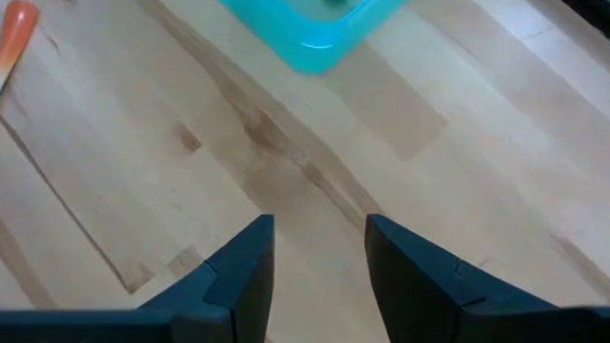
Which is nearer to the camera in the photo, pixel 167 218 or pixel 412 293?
pixel 412 293

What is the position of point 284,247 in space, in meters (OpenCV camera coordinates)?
(-0.012, 0.045, 0.220)

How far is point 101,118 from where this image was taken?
233 millimetres

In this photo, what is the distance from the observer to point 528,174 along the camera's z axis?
9.54 inches

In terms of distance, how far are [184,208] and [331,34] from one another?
0.429ft

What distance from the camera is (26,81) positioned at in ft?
0.776

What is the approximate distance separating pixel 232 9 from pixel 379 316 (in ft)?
0.719

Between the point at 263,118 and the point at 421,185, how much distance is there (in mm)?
109

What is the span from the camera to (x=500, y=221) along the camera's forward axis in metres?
0.233

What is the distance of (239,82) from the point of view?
0.807 ft

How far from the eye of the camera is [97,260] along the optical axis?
0.211 metres

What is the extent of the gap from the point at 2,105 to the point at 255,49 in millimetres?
167

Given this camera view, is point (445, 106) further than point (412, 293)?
Yes

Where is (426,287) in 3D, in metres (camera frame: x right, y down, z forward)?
(0.023, 0.022, 0.073)

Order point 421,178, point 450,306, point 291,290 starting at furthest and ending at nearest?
point 421,178 > point 291,290 > point 450,306

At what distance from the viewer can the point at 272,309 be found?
21.1cm

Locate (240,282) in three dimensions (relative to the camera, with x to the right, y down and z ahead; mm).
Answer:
(-11, 20, 65)

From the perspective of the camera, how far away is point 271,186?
229 mm

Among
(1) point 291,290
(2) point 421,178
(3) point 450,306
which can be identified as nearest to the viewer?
(3) point 450,306

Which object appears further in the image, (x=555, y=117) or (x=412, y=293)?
(x=555, y=117)

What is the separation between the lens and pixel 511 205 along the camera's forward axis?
23.6 cm

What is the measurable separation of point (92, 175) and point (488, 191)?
24.7cm

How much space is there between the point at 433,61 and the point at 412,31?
0.027 m
